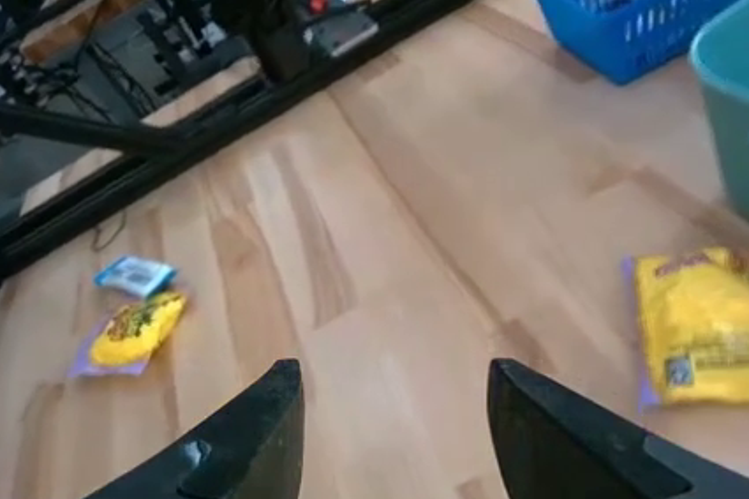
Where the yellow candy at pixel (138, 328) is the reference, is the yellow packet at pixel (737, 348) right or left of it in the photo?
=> right
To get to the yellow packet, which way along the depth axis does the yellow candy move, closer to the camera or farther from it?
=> closer
